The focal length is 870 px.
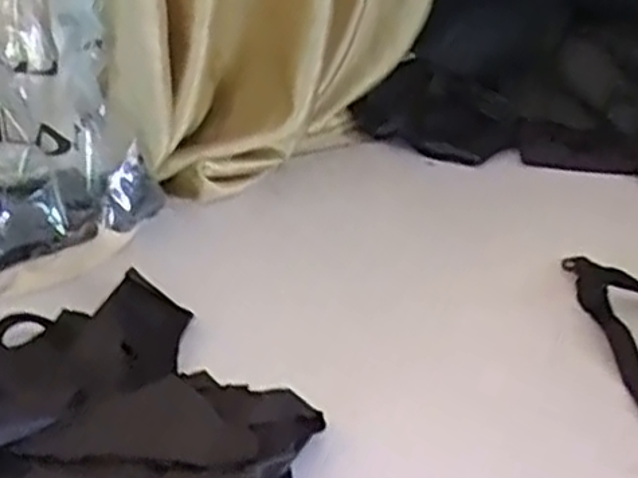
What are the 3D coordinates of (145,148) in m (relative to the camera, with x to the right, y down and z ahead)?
(-0.205, -0.107, 1.021)

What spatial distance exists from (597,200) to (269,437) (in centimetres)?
68.6

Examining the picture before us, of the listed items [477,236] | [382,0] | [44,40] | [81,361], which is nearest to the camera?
[81,361]

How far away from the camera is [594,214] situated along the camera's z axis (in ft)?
3.81

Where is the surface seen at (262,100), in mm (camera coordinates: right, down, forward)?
(-69, -171, 1059)

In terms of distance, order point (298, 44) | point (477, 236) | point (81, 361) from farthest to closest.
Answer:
point (477, 236) > point (298, 44) > point (81, 361)

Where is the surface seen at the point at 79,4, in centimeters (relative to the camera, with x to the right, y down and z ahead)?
(-26.2, -25.7, 94.0)

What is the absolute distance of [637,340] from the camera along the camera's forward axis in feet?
2.67

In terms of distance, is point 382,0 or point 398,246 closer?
point 382,0

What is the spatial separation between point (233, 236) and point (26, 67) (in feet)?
1.12

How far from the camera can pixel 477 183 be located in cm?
120.1

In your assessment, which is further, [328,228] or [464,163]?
[328,228]

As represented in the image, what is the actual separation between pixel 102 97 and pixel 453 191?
1.721ft

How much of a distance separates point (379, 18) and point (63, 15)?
410 mm

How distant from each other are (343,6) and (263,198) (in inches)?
10.40

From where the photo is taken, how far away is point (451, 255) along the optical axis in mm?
1280

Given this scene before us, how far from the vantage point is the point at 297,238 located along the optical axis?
1305 mm

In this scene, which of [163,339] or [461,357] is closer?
[163,339]

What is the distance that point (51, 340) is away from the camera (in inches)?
32.24

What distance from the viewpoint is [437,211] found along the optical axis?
1265mm

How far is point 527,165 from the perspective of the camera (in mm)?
1183

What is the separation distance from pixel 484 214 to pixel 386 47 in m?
0.28

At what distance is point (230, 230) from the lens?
1.12 meters
